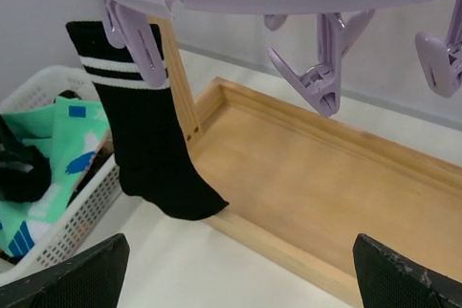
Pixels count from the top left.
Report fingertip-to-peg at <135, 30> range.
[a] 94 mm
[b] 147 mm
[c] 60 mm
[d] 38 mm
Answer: b
